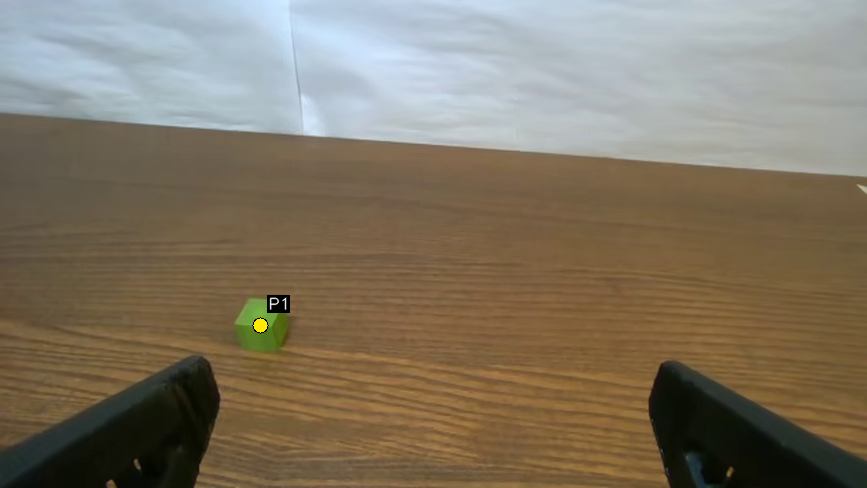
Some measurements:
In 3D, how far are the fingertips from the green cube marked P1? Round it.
around 24cm
